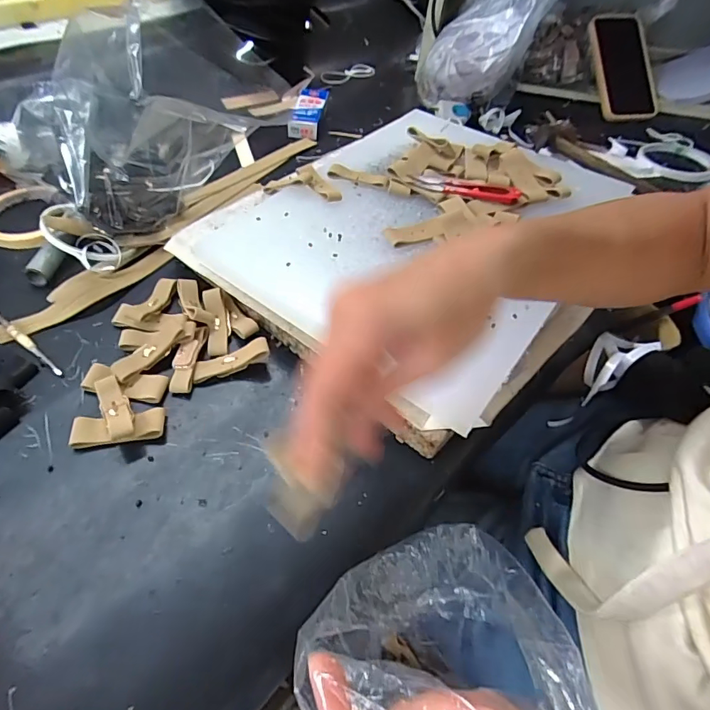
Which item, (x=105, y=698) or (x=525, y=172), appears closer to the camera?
(x=105, y=698)

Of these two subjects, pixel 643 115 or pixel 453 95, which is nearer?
pixel 453 95

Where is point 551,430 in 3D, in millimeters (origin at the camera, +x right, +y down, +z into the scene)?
(197, 75, 497)

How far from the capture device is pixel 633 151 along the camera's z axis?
24.67 inches

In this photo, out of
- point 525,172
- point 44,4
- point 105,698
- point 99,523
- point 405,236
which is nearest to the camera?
point 105,698

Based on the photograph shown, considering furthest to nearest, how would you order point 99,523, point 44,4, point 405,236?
point 44,4 → point 405,236 → point 99,523

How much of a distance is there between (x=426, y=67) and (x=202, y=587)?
0.636 metres

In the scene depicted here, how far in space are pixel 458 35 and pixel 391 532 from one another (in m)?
0.593

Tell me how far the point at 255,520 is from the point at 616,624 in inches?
9.21

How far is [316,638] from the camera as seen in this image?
0.232 meters

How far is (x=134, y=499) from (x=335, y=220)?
27.4 cm

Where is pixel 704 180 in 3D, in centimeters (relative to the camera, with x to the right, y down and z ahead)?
(41.7, -21.4, 59.0)

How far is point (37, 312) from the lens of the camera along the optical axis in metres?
0.351

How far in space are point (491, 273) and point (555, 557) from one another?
258 mm

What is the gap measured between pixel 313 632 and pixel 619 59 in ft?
2.710

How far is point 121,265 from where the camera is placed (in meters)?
0.391

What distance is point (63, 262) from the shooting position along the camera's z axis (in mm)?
376

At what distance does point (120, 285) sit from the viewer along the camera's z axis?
38.0 centimetres

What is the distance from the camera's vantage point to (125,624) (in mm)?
232

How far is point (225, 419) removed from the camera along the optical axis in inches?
12.54

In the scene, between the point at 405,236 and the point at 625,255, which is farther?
the point at 405,236

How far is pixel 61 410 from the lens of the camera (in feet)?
1.006

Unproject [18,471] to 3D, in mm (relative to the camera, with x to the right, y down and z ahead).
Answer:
(-220, 75, 275)
